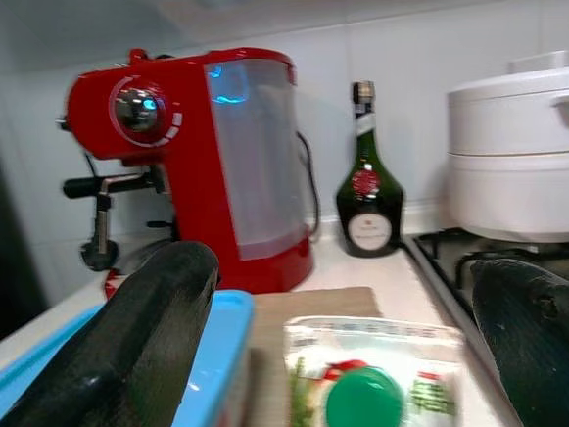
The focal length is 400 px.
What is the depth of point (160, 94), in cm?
42.5
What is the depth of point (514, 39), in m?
0.611
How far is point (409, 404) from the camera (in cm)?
15.3
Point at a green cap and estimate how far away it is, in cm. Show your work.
Location: (365, 406)
Edge pixels: (325, 410), (403, 410)
Apparent size = 403 − 325 = 78 px
Physical size ≈ 3.0 cm
Depth = focal length × physical size / apparent size = 400 × 3.0 / 78 = 15.4 cm
